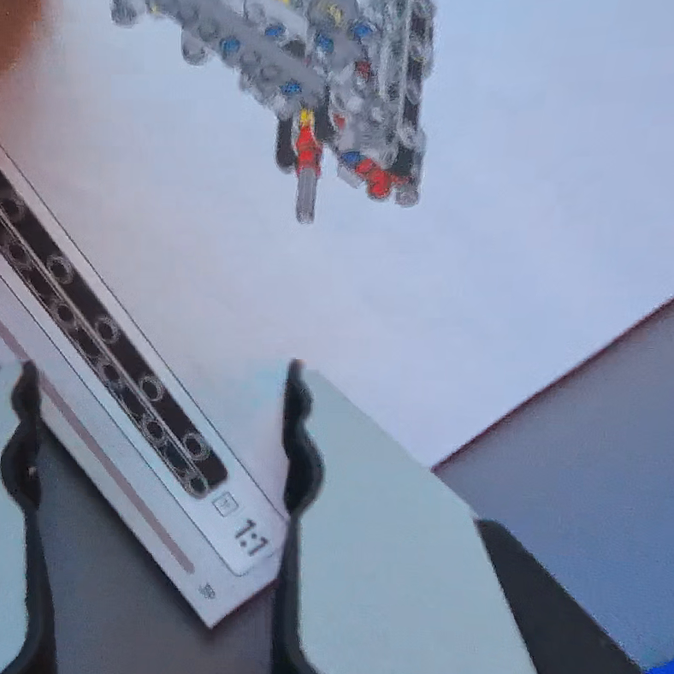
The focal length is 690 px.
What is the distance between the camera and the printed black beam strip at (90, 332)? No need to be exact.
146 mm, roughly.

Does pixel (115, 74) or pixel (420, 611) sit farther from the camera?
Pixel (115, 74), it's more distant.

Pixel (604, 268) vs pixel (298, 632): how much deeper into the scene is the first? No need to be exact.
Just about 104 mm.

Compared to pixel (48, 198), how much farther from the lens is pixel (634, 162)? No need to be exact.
Estimated 36 mm.

